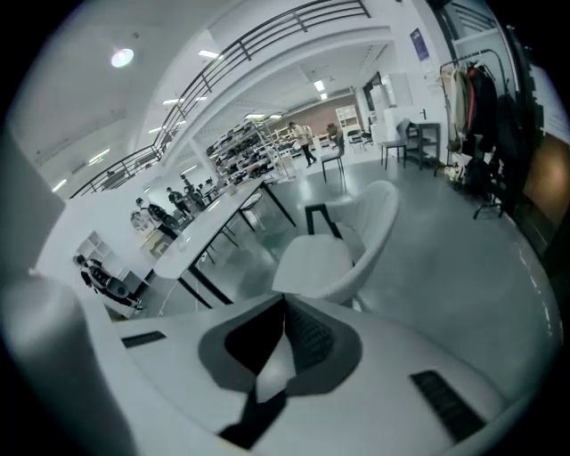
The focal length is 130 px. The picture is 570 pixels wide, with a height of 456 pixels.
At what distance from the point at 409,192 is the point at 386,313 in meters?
1.454

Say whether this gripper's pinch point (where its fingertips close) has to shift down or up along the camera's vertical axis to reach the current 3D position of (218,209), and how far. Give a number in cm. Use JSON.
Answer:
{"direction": "up", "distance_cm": 19.7}

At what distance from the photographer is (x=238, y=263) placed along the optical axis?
1544mm

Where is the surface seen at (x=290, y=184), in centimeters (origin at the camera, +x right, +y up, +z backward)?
(11.4, 96.4, -290.5)

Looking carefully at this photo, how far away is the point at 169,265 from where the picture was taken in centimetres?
59.6

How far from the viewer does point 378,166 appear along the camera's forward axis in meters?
2.086

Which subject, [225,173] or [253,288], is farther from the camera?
[225,173]

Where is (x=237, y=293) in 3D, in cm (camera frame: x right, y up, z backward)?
(-47.3, -64.2, -119.7)

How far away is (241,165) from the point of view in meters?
3.355

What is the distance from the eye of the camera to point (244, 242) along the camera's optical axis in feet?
5.981

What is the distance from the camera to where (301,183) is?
2734mm

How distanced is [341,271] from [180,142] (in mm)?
4969

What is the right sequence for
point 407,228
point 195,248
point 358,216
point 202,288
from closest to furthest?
point 358,216 < point 195,248 < point 407,228 < point 202,288

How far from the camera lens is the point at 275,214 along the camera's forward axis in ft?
6.861

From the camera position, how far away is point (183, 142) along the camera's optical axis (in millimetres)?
2981

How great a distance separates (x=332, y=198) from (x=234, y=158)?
2.840 metres

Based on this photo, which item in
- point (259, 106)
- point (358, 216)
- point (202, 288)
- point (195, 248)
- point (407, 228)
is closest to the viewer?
point (358, 216)

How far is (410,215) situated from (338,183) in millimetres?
1289

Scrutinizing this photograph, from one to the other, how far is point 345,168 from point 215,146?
3314mm

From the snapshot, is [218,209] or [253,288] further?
[253,288]

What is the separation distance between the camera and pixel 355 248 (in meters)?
1.076

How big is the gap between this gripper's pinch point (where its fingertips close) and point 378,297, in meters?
0.957

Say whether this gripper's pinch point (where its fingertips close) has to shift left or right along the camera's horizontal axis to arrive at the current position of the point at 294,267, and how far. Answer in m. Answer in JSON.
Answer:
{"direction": "right", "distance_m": 0.049}

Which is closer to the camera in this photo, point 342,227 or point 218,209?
point 218,209

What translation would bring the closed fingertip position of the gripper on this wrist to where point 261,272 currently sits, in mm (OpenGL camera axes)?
(-236, -398, -1187)

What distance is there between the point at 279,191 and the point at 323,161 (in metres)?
1.149

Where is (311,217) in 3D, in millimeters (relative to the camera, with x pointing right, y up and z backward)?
(138, 55, -711)
